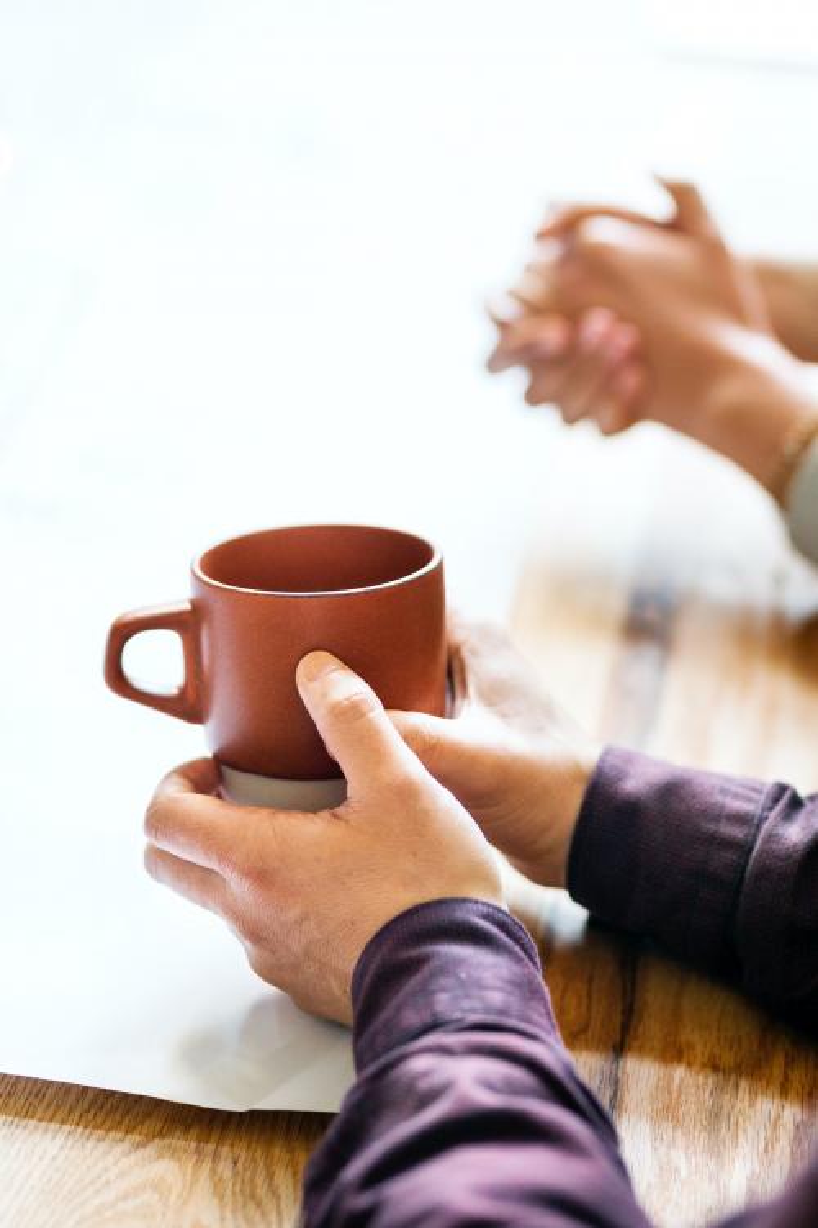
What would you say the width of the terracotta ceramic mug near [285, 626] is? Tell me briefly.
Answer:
Best guess: 94mm.
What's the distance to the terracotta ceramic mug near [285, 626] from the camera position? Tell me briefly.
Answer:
Estimated at 757mm.
